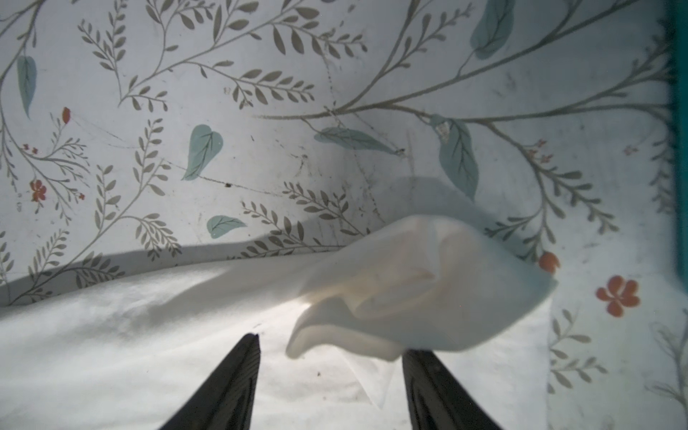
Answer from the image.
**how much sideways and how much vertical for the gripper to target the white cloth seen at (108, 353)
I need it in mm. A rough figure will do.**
138 millimeters to the left, 56 millimeters down

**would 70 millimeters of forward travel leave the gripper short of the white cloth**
no

